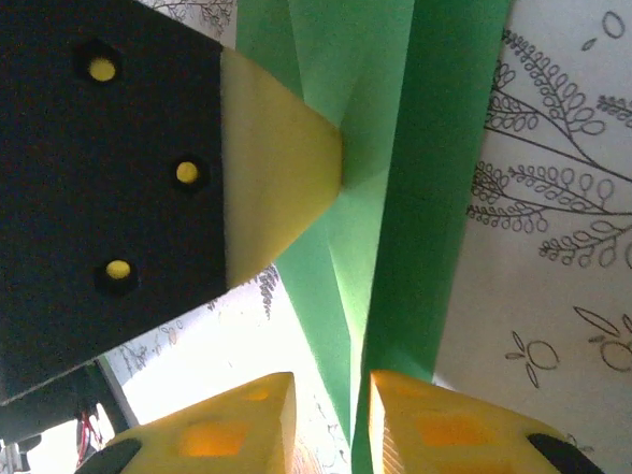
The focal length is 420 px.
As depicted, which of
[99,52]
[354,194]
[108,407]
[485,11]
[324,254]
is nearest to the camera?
[99,52]

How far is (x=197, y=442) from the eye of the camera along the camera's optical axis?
0.069 metres

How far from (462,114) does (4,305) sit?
0.082 meters

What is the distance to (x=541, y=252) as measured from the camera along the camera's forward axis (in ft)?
0.257

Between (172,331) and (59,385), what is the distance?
194 millimetres

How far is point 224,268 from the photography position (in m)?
0.064

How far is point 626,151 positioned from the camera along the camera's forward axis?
2.60 inches

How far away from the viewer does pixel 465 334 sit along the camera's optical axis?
9.3 cm

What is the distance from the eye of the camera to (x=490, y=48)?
7.9 cm

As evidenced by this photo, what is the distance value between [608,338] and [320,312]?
7.5cm

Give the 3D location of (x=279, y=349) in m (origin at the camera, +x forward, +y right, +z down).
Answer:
(0.149, -0.013, 0.040)

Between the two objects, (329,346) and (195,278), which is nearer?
(195,278)

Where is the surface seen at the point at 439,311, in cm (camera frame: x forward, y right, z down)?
(9.6, 2.8, 1.7)

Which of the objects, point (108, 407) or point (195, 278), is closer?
point (195, 278)

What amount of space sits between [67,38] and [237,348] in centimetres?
14.0

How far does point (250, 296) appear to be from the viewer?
15.8 cm

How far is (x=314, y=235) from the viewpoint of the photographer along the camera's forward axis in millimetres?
125

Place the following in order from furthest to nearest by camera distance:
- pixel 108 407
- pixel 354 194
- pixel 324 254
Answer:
pixel 108 407, pixel 324 254, pixel 354 194

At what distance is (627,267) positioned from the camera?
68mm

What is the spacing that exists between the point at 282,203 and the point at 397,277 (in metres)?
0.040

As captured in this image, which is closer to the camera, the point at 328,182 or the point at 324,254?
the point at 328,182

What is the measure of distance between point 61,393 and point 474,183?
0.379 metres

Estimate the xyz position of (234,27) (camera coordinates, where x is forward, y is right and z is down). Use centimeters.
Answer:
(14.2, -2.8, -7.2)
